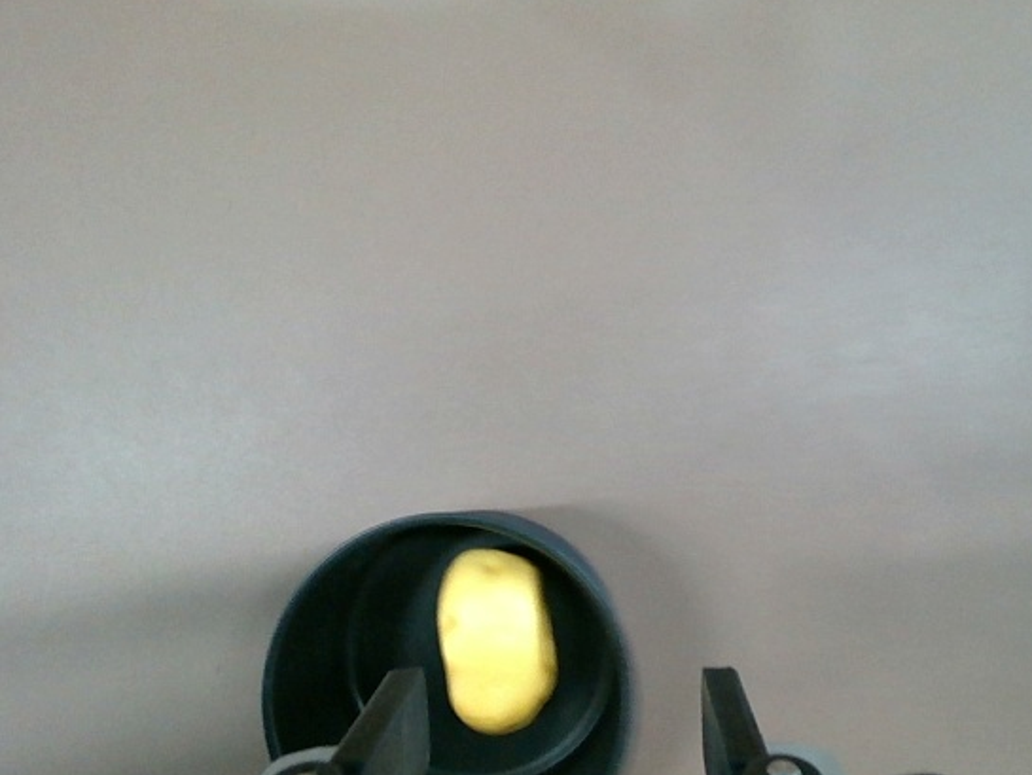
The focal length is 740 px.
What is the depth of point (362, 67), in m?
0.425
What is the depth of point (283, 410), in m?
0.421
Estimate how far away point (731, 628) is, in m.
0.418
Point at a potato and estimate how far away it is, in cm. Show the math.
Pixel: (495, 622)
Edges: (482, 550), (511, 729)
Span in the image = √((511 - 482)² + (729 - 550)²) = 181 px
Physical span ≈ 9.4 cm
Distance = focal length × physical span / span in the image = 740 × 9.4 / 181 = 38.4 cm
